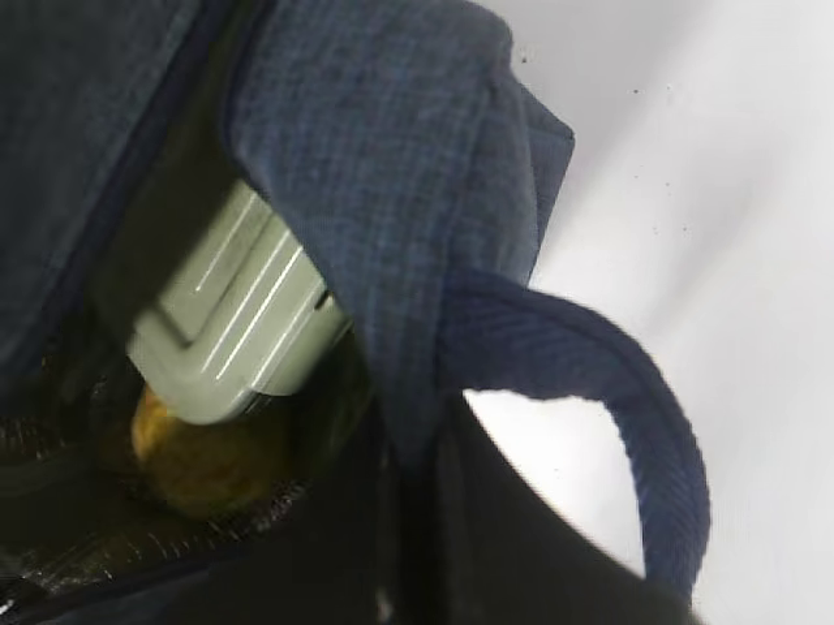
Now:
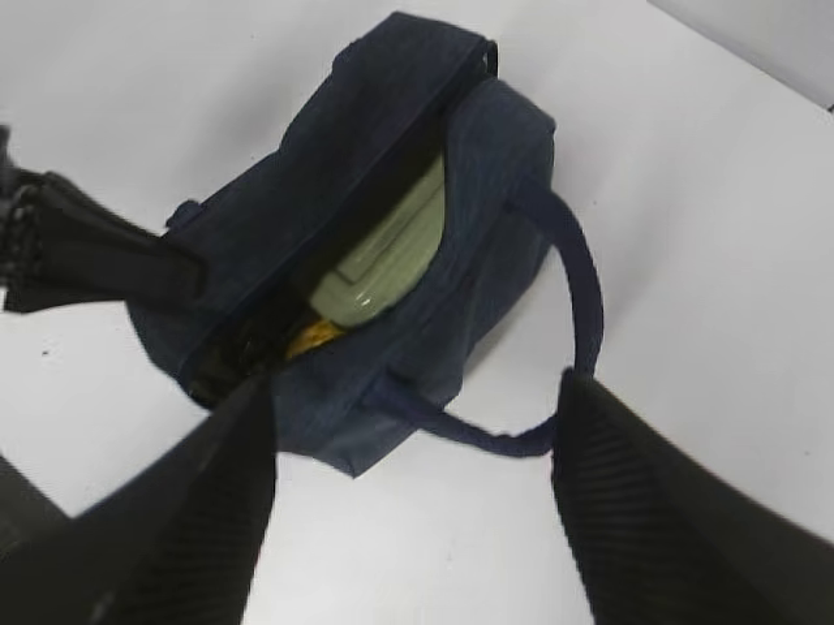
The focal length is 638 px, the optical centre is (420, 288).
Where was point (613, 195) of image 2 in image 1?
[664, 64]
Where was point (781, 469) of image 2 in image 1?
out of view
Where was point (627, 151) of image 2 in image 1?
out of view
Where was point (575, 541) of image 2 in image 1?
on the gripper
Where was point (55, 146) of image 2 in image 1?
out of view
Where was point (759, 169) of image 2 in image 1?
out of view
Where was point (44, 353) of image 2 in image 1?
out of view
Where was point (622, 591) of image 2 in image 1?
on the gripper
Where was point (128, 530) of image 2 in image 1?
on the gripper
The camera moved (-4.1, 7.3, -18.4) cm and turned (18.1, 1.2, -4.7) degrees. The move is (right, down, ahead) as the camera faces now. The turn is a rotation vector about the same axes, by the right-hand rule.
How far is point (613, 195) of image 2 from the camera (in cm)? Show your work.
Same point in image 1: (664, 64)
Lens distortion: small
Without the rotation = (664, 64) rotated by (-18.1, -1.2, 4.7) degrees = (645, 293)
Shift in y = 293 − 195 = 98 px
Pixels from centre = 293 − 288 = 5 px
Depth = (focal length × move down − pixels from centre × move ahead) ÷ shift = (638 × 7.3 − 5 × (-18.4)) ÷ 98 = (4657.4 − (-92)) ÷ 98 = 4749.4 ÷ 98 = 48.5 cm
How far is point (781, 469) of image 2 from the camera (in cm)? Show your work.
Same point in image 1: out of view, so can't triangulate
Estimated depth ≈ 43.1 cm
